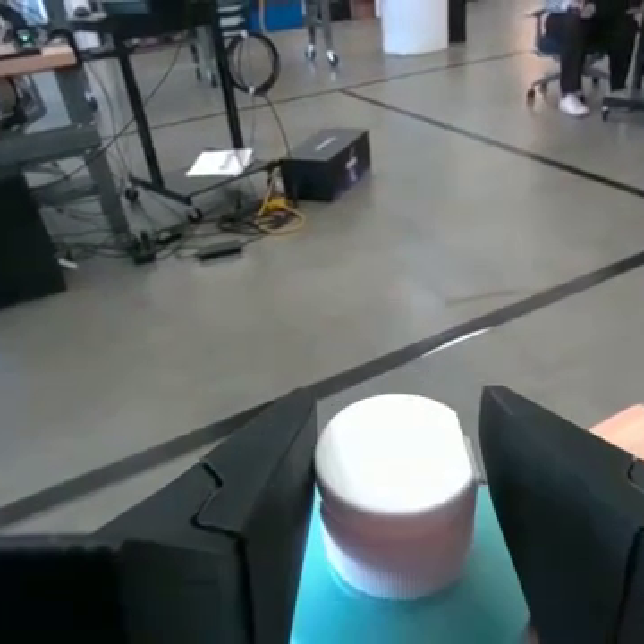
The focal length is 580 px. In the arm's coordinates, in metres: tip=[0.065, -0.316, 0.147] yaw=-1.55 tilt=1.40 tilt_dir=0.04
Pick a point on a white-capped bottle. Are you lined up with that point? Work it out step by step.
White-capped bottle: pixel (396, 492)
Going straight down, the gripper lands at: (412, 414)
Gap right in the image ≈ -0.004 m
Gap up in the image ≈ -0.022 m
Image right, in the arm's axes = (cos(yaw), sin(yaw)) = (cos(-1.55), sin(-1.55)) = (0.021, -1.000)
Image up, in the arm's axes = (-sin(yaw), cos(yaw)) = (1.000, 0.021)
Move = gap right × image right + gap up × image up = -0.004 × (0.021, -1.000) + (-0.022) × (1.000, 0.021) = (-0.022, 0.004) m
Goal = tip + move = (0.065, -0.316) + (-0.022, 0.004) = (0.043, -0.312) m
Length of the move = √((-0.022)² + 0.004²) = 0.022 m
Lined up (within 0.02 m)? 0.022 ≥ 0.02, so no
